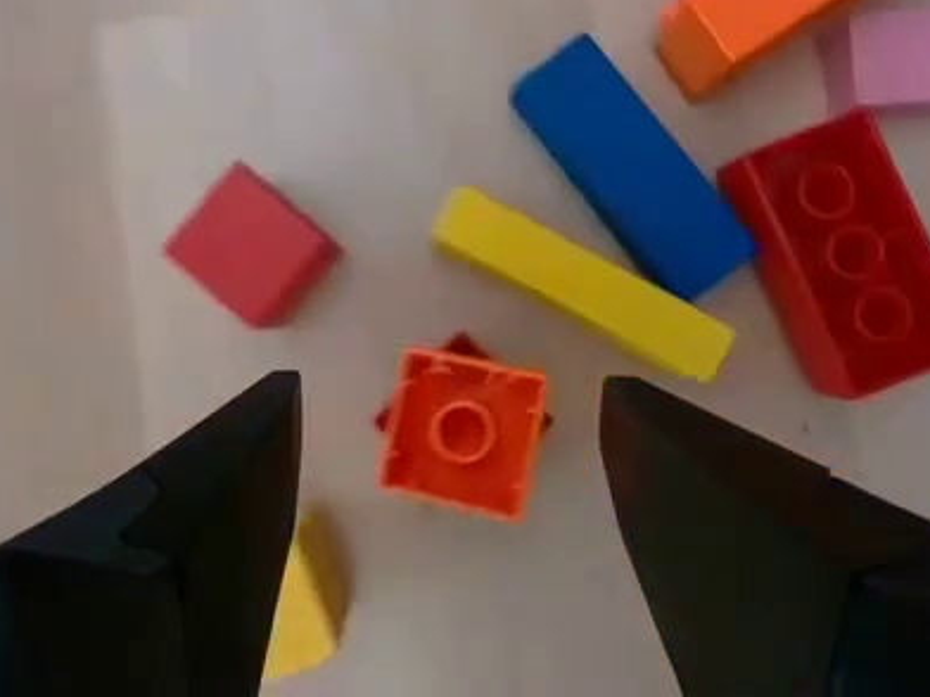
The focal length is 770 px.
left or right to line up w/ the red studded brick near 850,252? Right, judging by the image.
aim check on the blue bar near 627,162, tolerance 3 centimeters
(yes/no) No.
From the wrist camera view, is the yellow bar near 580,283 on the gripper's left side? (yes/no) No.
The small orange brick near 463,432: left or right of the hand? Right, that's it.
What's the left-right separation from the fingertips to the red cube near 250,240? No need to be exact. Something like 4 centimeters to the left.
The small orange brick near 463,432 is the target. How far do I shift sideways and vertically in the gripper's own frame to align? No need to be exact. It's 1 centimeter to the right and 3 centimeters down.
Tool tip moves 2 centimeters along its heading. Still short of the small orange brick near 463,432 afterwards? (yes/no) Yes.
